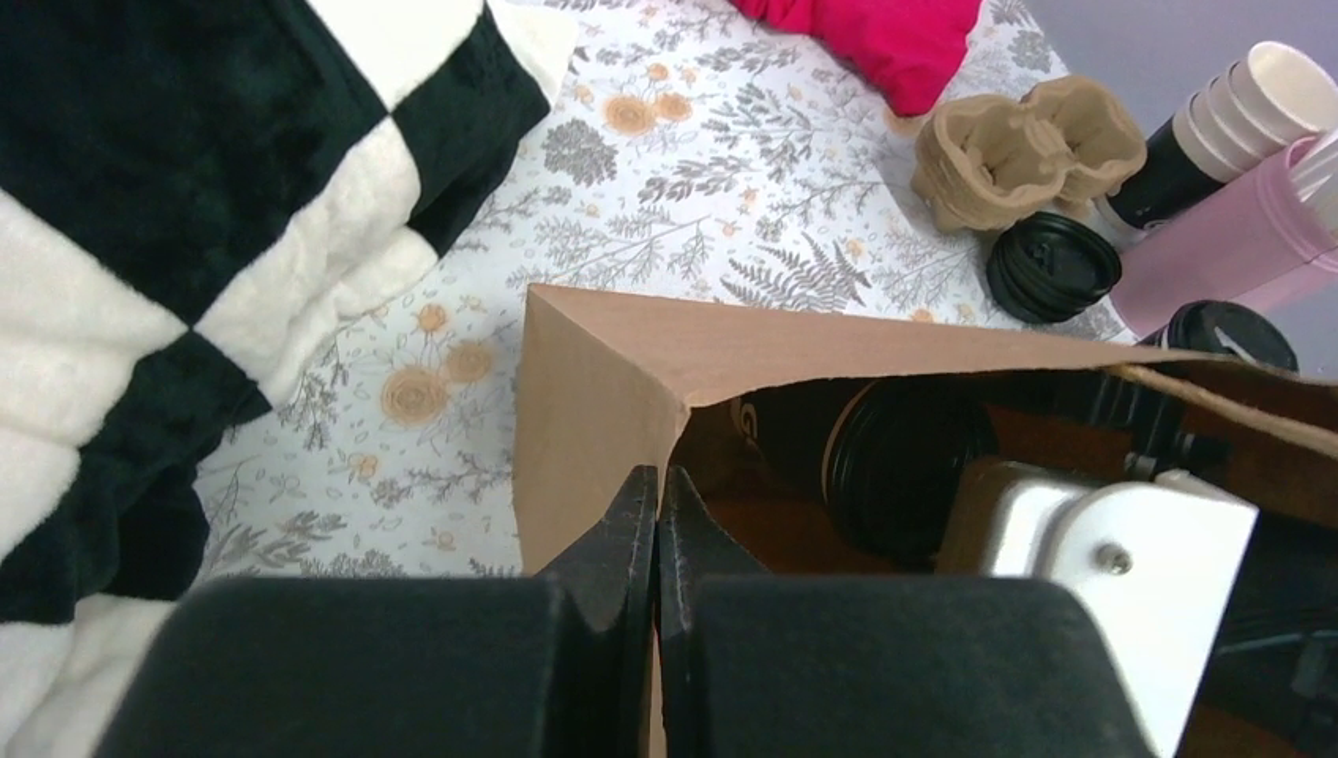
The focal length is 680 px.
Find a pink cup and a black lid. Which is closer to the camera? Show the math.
Pink cup: at (1242, 248), depth ≈ 50.6 cm
Black lid: at (1214, 327), depth ≈ 45.7 cm
Depths: 45.7 < 50.6
Closer to the camera: black lid
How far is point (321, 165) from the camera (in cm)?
32.8
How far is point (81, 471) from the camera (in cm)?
27.1
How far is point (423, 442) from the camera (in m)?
0.420
